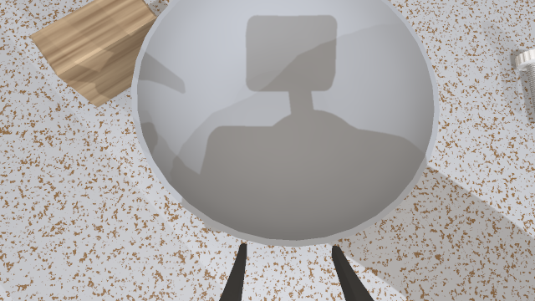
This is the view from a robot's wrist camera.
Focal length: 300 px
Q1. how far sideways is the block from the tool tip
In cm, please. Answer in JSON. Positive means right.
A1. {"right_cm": -10.3}

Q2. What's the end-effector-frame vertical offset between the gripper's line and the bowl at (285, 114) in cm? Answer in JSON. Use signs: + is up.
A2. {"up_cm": 4.7}

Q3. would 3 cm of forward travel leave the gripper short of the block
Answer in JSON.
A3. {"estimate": true}

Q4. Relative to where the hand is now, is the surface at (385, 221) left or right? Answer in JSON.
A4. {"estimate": "right"}

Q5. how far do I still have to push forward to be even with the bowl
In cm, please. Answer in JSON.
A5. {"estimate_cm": 9.5}

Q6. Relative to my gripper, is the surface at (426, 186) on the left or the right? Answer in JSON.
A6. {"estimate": "right"}

